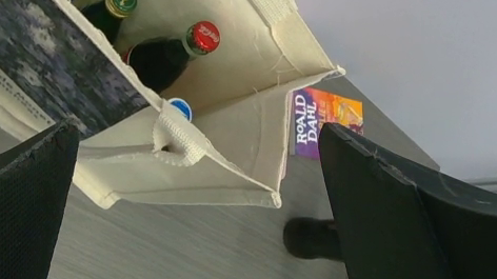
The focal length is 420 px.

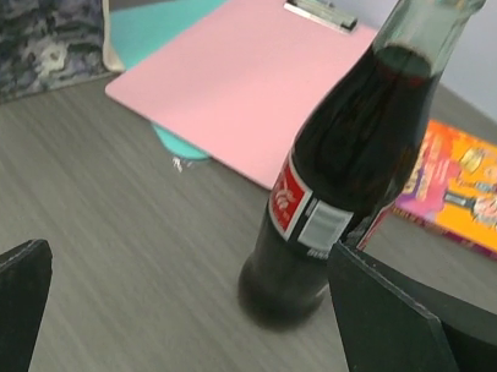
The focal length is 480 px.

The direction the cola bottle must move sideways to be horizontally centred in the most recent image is left.
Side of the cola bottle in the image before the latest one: left.
